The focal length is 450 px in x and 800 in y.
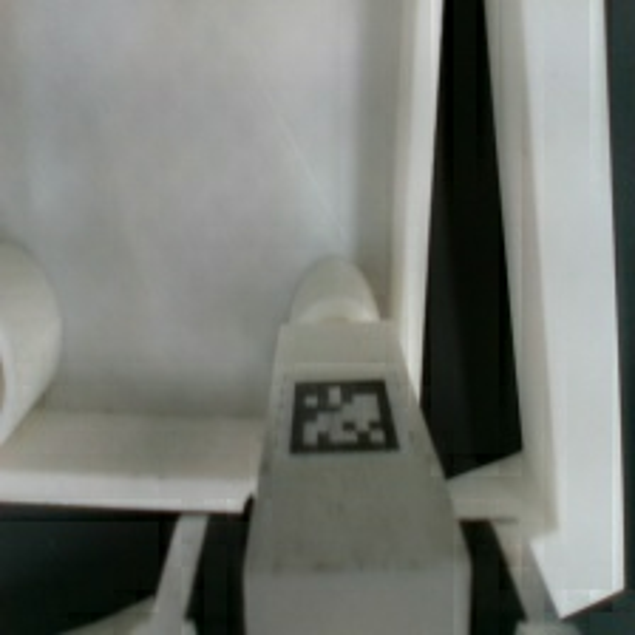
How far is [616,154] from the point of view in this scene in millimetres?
150

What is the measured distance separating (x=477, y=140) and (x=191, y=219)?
0.323 ft

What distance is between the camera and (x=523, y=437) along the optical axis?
0.547 ft

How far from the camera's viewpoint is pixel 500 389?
6.52 inches

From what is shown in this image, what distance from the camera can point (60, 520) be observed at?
17.9 cm

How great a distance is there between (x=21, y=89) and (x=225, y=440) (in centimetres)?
9.5

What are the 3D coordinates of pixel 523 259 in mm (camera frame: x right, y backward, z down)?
(63, -141, -9)

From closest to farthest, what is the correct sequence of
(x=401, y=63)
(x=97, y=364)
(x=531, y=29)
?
(x=531, y=29) → (x=401, y=63) → (x=97, y=364)

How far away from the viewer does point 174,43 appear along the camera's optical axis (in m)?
0.146

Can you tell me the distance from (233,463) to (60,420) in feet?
0.223

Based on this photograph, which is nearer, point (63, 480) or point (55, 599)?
point (63, 480)

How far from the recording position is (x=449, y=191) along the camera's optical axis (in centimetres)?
15.3

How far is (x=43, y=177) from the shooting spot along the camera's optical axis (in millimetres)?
154

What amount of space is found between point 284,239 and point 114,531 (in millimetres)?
97

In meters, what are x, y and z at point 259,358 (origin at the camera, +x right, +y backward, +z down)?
(-0.023, -0.164, 0.010)

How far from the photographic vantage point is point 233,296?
0.526ft

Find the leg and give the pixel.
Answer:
(347, 412)
